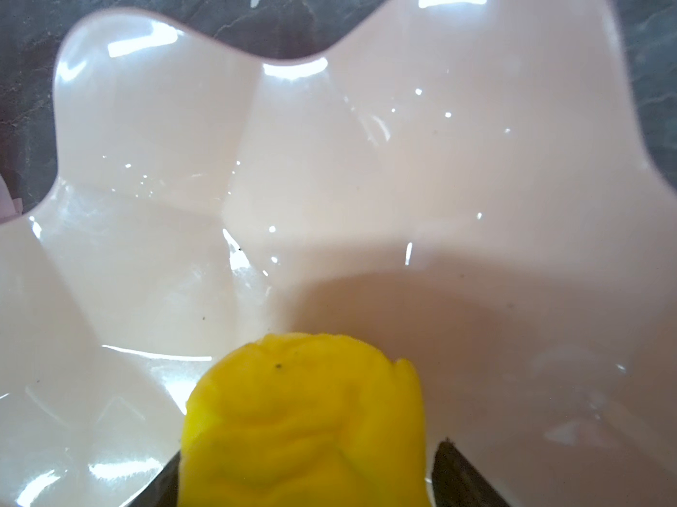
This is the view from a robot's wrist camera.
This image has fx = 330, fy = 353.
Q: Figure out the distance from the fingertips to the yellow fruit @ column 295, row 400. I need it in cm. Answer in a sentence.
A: The yellow fruit @ column 295, row 400 is located 3 cm from the end effector's fingertips.
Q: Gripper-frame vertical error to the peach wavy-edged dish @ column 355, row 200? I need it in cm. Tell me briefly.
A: The gripper should go 6 cm up.
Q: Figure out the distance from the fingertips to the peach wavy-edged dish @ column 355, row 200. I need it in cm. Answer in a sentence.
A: The peach wavy-edged dish @ column 355, row 200 is located 7 cm from the end effector's fingertips.
